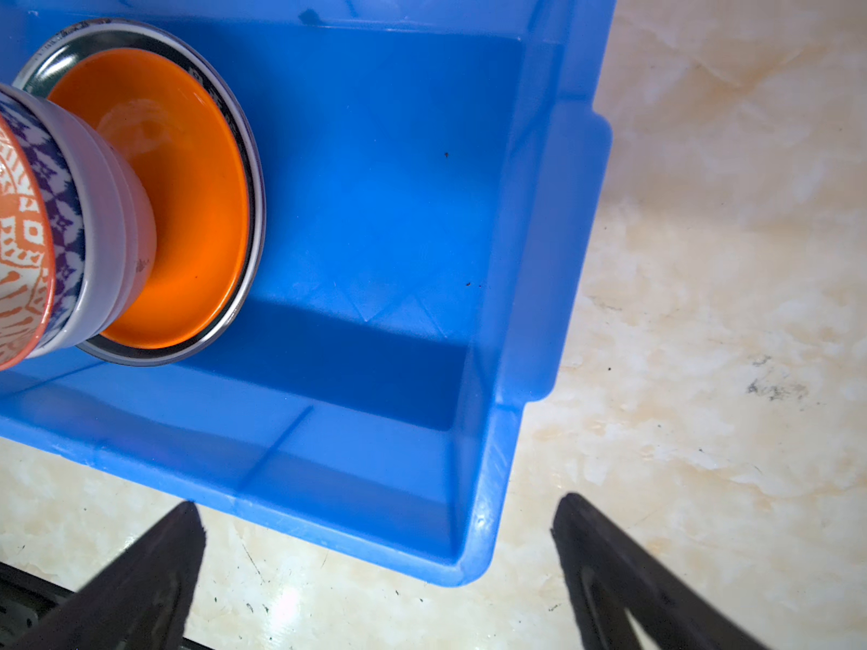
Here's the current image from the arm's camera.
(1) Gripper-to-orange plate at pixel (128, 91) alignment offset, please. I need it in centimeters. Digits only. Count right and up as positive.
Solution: -13.9, +9.8
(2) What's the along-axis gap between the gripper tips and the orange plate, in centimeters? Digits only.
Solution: 17.6
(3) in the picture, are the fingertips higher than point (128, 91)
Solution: no
